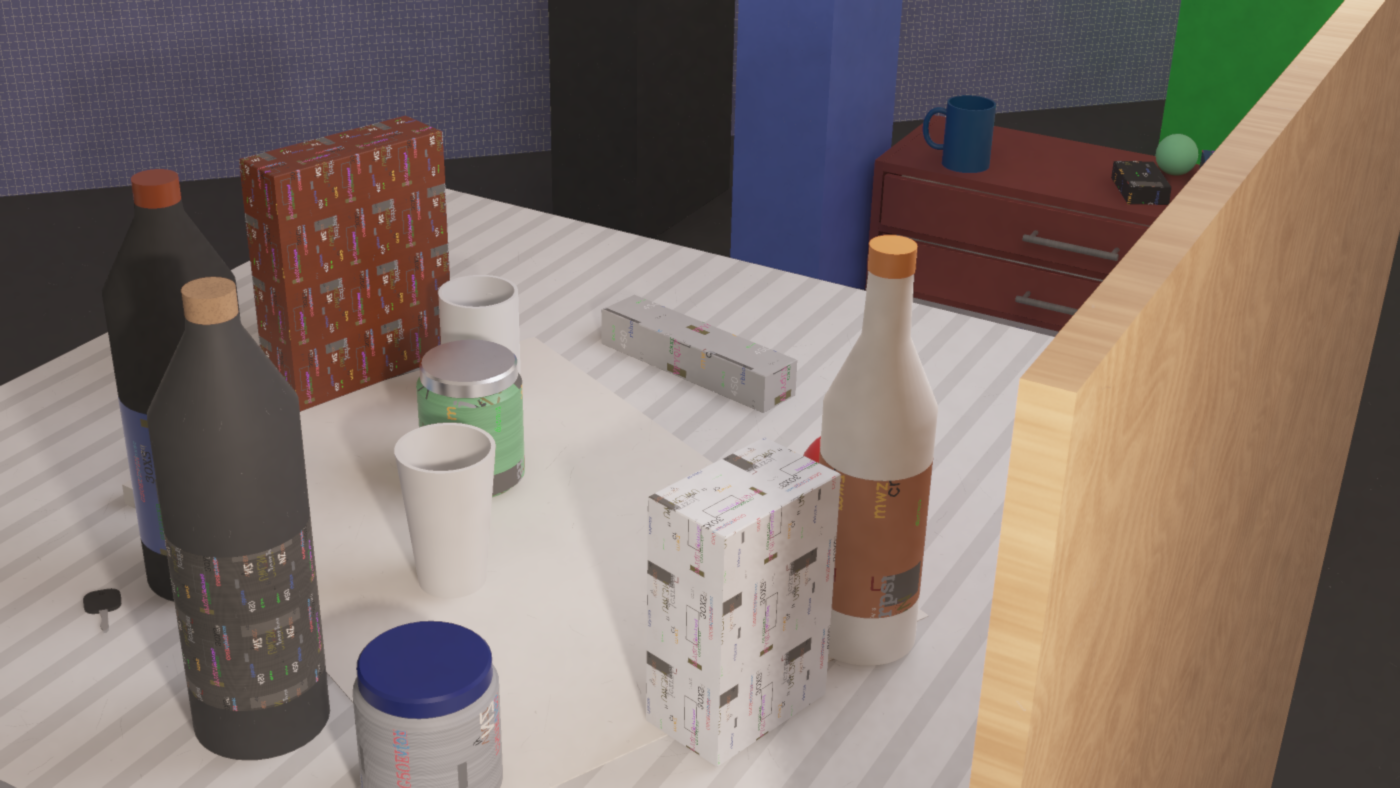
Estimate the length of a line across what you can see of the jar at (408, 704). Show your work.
Real size ≈ 8.6 cm
Edges: (353, 704), (499, 704)
Size in the image = 499 − 353 = 146 px
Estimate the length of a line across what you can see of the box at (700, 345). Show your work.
Real size ≈ 5.4 cm
Edges: (687, 380), (709, 325)
Size in the image = √((709 − 687)² + (380 − 325)²) = 59 px
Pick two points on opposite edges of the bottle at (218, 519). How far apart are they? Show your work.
Real size ≈ 8.6 cm
Edges: (163, 526), (309, 510)
Size in the image = √((309 − 163)² + (526 − 510)²) = 147 px
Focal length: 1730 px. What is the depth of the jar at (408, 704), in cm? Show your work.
Distance from the camera = focal length × real size ÷ size in the image = 1730 × 8.6 ÷ 146 = 101.9 cm
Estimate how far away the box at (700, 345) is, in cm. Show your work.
Distance from the camera = focal length × real size ÷ size in the image = 1730 × 5.4 ÷ 59 = 158.3 cm
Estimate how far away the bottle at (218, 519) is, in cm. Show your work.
Distance from the camera = focal length × real size ÷ size in the image = 1730 × 8.6 ÷ 147 = 101.2 cm
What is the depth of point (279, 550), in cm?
104.1
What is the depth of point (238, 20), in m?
4.04
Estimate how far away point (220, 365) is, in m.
0.99
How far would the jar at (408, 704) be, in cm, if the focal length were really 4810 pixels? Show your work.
Distance from the camera = focal length × real size ÷ size in the image = 4810 × 8.6 ÷ 146 = 283.3 cm
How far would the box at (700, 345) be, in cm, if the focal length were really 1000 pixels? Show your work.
Distance from the camera = focal length × real size ÷ size in the image = 1000 × 5.4 ÷ 59 = 91.5 cm
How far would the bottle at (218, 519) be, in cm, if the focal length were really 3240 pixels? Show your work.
Distance from the camera = focal length × real size ÷ size in the image = 3240 × 8.6 ÷ 147 = 189.6 cm
